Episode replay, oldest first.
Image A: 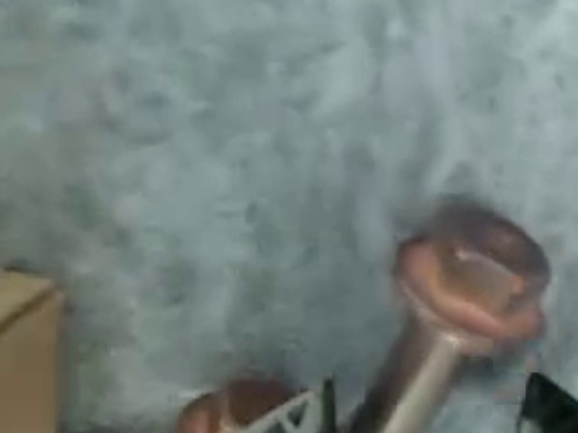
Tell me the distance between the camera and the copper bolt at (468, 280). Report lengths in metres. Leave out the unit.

0.110

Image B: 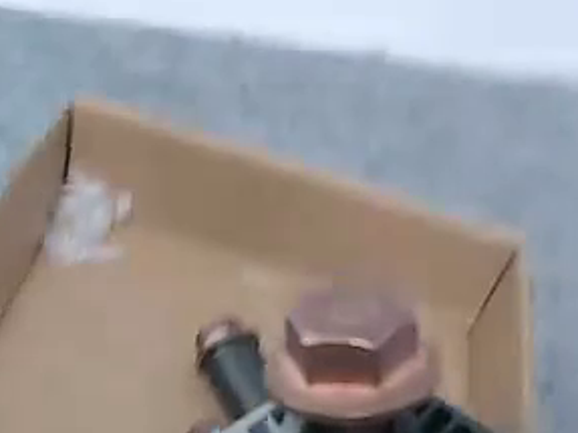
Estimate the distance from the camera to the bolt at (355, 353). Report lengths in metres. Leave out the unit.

0.104

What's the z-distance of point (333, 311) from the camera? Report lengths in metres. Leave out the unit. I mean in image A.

0.129

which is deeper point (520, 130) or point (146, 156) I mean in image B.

point (520, 130)

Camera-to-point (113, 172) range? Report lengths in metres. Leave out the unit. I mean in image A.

0.133

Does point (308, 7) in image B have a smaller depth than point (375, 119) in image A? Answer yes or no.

no

